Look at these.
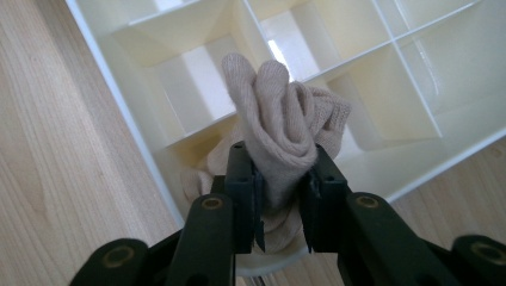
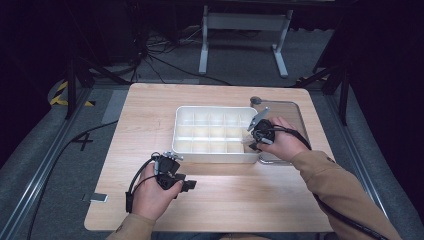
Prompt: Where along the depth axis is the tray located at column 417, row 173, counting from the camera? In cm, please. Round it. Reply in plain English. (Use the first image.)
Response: The tray located at column 417, row 173 sits 11 cm from the camera.

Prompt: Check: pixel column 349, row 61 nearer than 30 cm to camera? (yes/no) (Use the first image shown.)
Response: yes

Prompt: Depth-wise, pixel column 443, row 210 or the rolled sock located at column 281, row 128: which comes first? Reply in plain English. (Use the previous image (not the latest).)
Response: For pixel column 443, row 210 versus the rolled sock located at column 281, row 128, closer to the camera is the rolled sock located at column 281, row 128.

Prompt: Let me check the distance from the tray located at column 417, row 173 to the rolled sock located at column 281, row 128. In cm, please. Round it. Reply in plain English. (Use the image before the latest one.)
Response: The vector from the tray located at column 417, row 173 to the rolled sock located at column 281, row 128 has a length of 7 cm.

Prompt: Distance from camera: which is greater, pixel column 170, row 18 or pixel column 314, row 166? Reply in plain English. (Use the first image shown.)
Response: From the camera's viewpoint, the farther of pixel column 170, row 18 and pixel column 314, row 166 is pixel column 170, row 18.

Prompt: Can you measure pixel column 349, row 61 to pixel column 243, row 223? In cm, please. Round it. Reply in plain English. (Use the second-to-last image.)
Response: In the real scene, pixel column 349, row 61 and pixel column 243, row 223 are separated by 10 cm, point to point.

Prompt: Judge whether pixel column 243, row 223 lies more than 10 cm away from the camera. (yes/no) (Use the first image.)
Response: no

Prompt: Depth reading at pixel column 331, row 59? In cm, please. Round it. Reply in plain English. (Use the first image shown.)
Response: As far as I can tell, pixel column 331, row 59 is 18 cm from the camera.

